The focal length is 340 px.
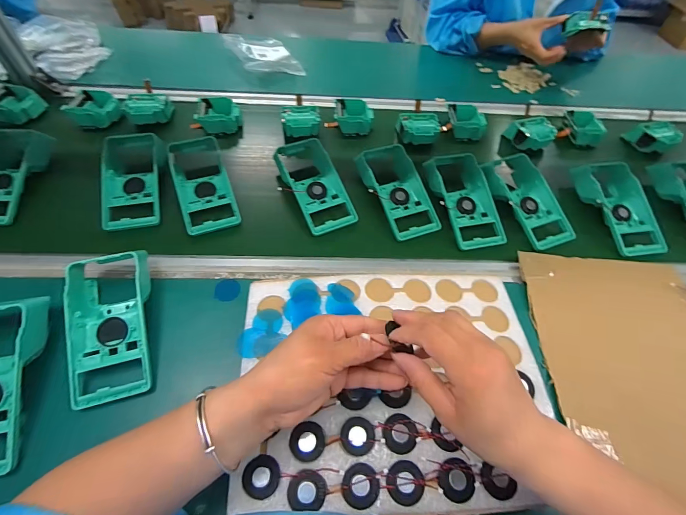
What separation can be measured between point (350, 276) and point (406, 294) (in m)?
0.07

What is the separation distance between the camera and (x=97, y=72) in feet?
2.68

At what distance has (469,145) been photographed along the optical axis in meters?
0.73

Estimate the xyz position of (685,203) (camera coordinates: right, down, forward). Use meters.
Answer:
(0.604, -0.096, 0.601)

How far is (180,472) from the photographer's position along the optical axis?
0.25 m

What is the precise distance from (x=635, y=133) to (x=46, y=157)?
116.8 cm

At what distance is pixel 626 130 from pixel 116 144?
102.9 centimetres

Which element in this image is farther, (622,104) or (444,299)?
(622,104)

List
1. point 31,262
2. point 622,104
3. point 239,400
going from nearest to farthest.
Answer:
point 239,400, point 31,262, point 622,104

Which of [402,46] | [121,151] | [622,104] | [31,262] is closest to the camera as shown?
[31,262]

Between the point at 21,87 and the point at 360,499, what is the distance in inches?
37.79

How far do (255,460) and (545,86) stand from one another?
1008mm

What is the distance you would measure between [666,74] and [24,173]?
1.66 metres

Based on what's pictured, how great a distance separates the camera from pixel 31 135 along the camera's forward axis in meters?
0.58

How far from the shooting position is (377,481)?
310 mm

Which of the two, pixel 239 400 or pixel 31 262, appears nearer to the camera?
pixel 239 400

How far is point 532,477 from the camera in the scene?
8.90 inches

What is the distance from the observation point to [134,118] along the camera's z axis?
0.68 metres

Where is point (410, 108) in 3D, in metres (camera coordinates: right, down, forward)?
(0.139, -0.305, 0.698)

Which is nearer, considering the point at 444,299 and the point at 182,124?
the point at 444,299

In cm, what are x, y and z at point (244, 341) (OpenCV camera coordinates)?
(-11.0, 9.4, 38.3)

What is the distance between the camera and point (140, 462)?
0.25 m

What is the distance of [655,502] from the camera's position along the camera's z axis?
9.34 inches
